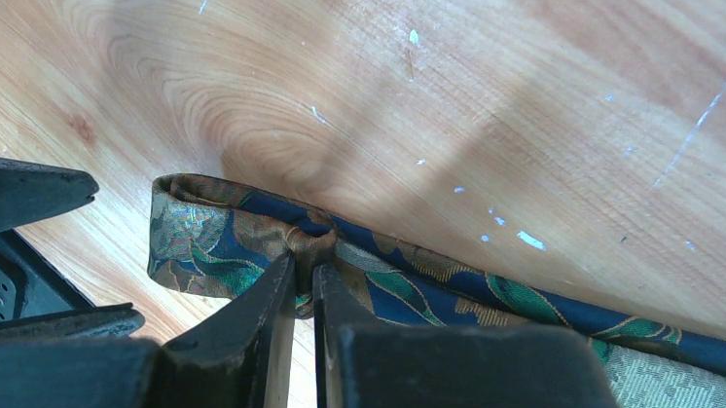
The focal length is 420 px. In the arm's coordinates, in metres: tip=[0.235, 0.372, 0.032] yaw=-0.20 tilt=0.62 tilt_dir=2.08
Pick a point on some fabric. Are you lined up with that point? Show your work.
Fabric: at (226, 226)
Where the gripper would land if it went straight down: (324, 244)
Offset right in the image ≈ -0.025 m
Offset up in the image ≈ 0.014 m
Image right, in the arm's axes = (cos(yaw), sin(yaw)) = (cos(-0.20), sin(-0.20)) = (0.980, -0.199)
Image up, in the arm's axes = (-sin(yaw), cos(yaw)) = (0.199, 0.980)
Move = offset right × image right + offset up × image up = -0.025 × (0.980, -0.199) + 0.014 × (0.199, 0.980) = (-0.022, 0.019) m
Target = tip + move = (0.235, 0.372) + (-0.022, 0.019) = (0.213, 0.391) m
Length of the move = √((-0.022)² + 0.019²) = 0.029 m
Lined up (within 0.02 m)? 0.029 ≥ 0.02, so no
